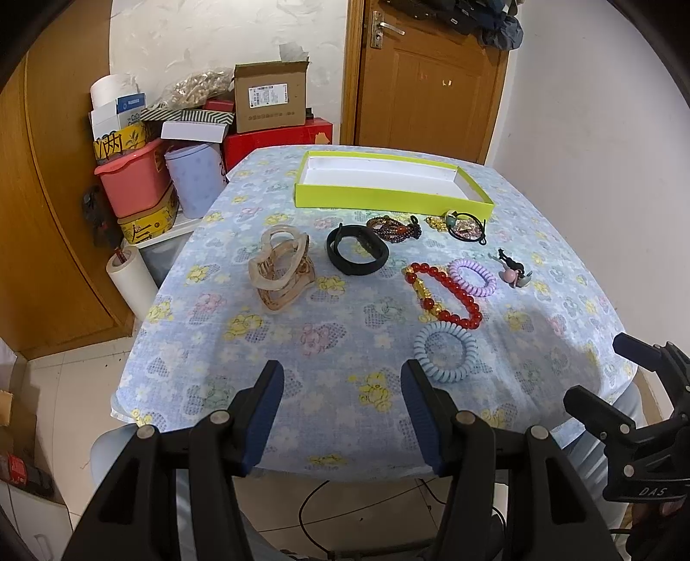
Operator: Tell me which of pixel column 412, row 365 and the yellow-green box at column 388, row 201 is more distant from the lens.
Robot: yellow-green box at column 388, row 201
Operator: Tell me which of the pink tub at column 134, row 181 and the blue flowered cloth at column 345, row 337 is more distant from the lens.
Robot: pink tub
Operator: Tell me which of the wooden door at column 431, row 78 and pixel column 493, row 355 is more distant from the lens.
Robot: wooden door at column 431, row 78
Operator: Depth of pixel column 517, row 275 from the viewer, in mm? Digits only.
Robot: 244
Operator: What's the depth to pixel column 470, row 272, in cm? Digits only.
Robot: 26.0
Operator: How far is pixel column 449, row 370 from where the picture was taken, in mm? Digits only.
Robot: 181
